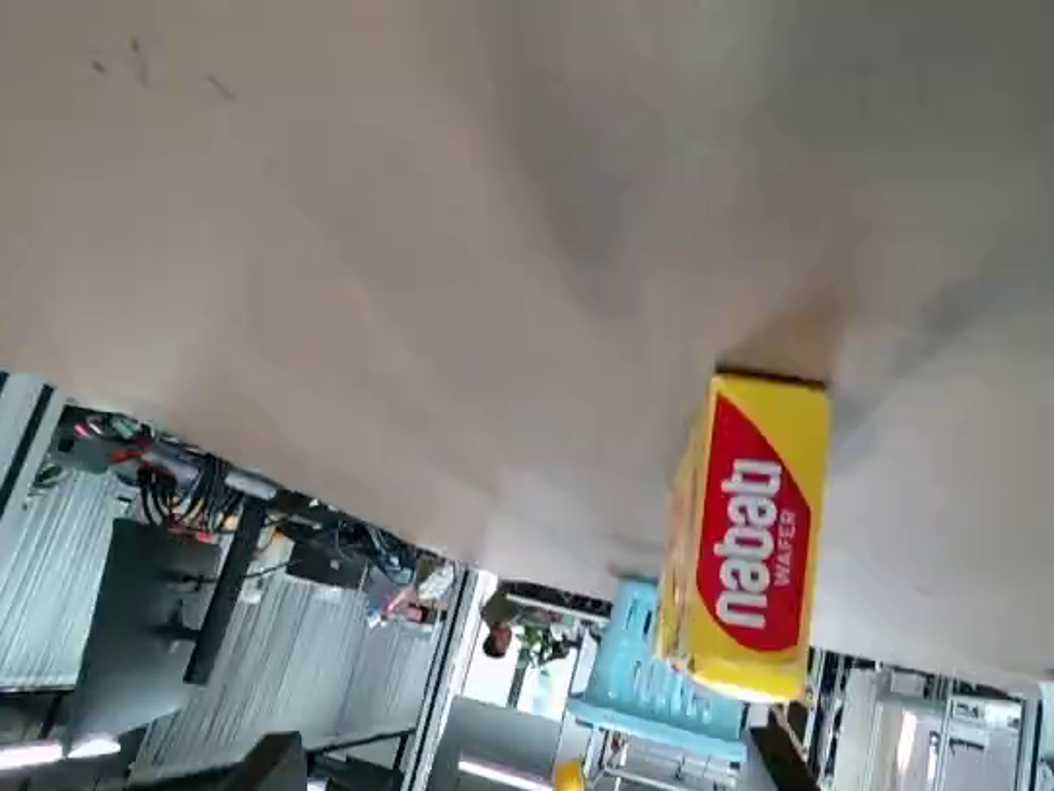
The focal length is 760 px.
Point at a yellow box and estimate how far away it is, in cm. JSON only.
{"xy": [743, 535], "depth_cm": 21.4}
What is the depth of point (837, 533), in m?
0.43
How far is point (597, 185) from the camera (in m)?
0.16
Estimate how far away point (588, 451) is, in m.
0.39
